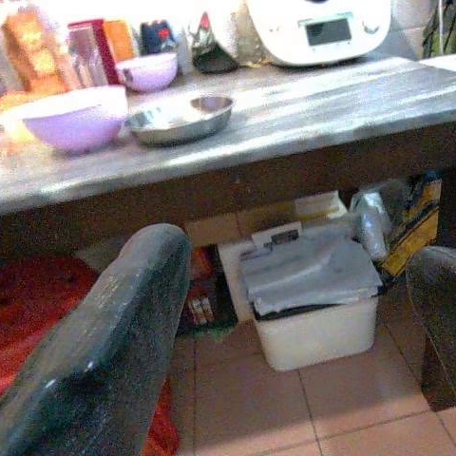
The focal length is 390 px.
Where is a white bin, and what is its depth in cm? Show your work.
Pixel: (330, 332)
Endpoints: (262, 346), (374, 326)
Apparent size = √((374 - 262)² + (346 - 326)²) = 114 px
True size ≈ 29.2 cm
Depth = focal length · true size / apparent size = 390 · 29.2 / 114 = 99.9 cm
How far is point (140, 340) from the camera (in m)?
0.069
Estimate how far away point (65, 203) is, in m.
0.464
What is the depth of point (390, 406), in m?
0.912
